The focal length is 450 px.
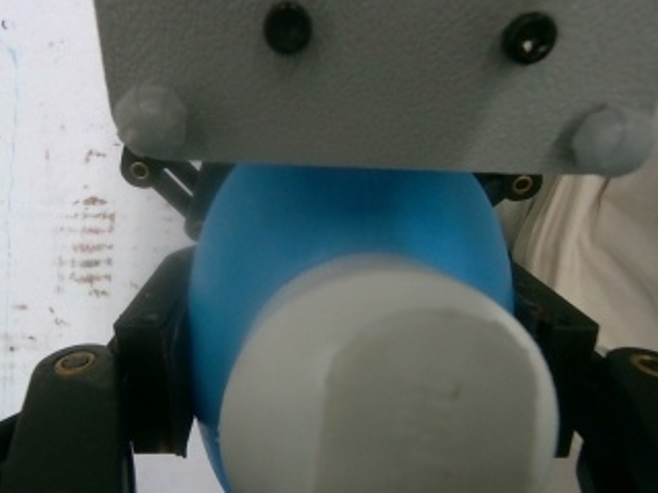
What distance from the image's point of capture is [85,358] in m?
0.070

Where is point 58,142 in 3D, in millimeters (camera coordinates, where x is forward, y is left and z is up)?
(304, 195, 75)

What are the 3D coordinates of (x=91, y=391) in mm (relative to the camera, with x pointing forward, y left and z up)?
(62, 35, -21)

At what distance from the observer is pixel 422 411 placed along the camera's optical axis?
0.185 feet

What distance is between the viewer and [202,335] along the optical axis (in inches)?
3.09

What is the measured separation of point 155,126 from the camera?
0.051 m

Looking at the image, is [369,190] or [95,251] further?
[95,251]

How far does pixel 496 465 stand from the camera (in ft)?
0.191

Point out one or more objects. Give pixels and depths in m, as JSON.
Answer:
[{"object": "blue bottle", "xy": [348, 237], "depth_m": 0.072}, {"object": "white cap", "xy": [389, 391], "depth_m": 0.055}]

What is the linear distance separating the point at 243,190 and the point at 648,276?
0.378 metres

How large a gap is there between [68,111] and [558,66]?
338 millimetres

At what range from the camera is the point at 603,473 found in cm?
7.2

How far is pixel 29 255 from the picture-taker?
0.305 metres

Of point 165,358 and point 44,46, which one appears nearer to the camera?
point 165,358

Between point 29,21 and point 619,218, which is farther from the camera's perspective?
point 619,218

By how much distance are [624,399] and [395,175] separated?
4.8 centimetres

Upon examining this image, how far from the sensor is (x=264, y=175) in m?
0.080

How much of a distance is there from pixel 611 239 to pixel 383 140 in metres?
0.400
